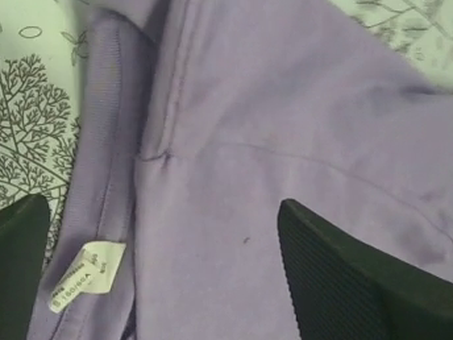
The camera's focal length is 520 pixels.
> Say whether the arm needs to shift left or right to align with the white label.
Left.
